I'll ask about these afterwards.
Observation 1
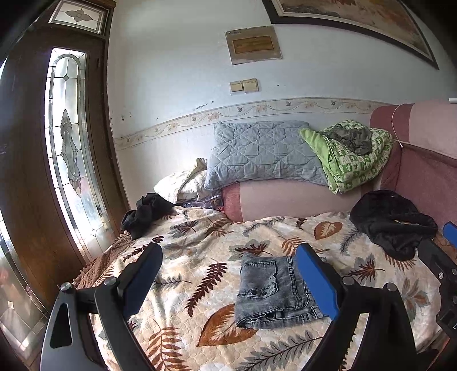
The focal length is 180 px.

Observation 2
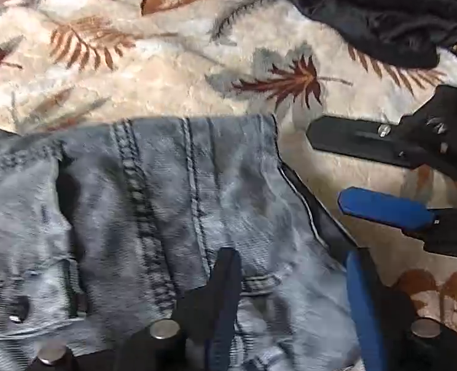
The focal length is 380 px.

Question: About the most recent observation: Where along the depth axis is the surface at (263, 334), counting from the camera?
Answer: Looks like 176 millimetres.

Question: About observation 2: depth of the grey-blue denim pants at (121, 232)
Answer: 194 millimetres from the camera.

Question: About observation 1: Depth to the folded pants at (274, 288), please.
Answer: Roughly 345 millimetres from the viewpoint.

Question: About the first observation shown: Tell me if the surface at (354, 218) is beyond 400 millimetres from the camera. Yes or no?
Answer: Yes.

